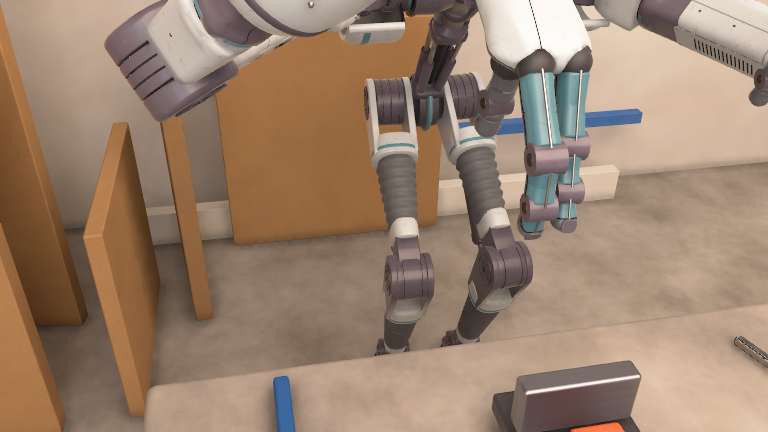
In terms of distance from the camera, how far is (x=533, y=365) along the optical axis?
0.831 meters

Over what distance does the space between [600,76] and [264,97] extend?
4.001 ft

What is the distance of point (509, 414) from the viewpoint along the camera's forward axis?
0.721 meters

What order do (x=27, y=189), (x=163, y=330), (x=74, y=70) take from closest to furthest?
(x=27, y=189) < (x=163, y=330) < (x=74, y=70)

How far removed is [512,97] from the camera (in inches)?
22.68

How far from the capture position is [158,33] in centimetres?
73.4

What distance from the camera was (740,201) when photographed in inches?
104.92

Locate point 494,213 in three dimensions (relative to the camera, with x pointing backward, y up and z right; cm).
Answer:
(-154.6, 0.5, 24.0)

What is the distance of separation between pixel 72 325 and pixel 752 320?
5.870ft

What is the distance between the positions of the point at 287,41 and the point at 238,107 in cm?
115.6

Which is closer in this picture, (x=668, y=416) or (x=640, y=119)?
(x=668, y=416)

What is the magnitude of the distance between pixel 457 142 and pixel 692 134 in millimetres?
1570

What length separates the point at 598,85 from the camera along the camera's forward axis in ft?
8.439

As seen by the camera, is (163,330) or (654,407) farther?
(163,330)

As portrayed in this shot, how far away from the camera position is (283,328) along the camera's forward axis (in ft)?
6.738

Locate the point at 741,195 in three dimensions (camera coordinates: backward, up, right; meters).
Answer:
(-2.701, 0.078, 1.355)

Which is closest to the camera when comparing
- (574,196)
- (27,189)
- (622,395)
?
(574,196)

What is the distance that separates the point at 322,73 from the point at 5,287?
1050mm

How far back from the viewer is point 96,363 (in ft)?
6.329

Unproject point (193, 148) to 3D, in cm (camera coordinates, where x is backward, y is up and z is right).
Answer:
(-239.5, 22.7, -64.0)

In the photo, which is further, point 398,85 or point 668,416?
point 398,85

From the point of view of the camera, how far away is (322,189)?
2335 millimetres

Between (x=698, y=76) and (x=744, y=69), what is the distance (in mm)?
1649
